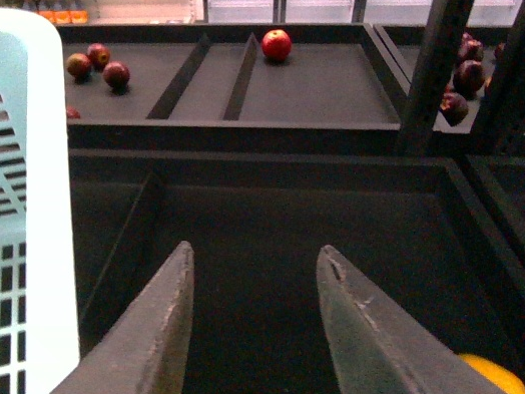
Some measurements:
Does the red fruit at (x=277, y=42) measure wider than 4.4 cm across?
yes

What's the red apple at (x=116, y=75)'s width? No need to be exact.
8 cm

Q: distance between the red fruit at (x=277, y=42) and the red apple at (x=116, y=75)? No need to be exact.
51 cm

